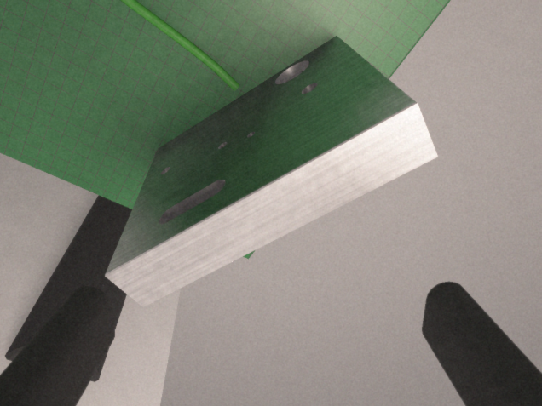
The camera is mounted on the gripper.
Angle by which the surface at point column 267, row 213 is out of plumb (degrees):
90
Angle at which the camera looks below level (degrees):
56
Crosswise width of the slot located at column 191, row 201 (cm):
1
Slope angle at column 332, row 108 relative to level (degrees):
90
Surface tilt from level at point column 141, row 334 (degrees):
90
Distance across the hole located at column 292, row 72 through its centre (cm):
2
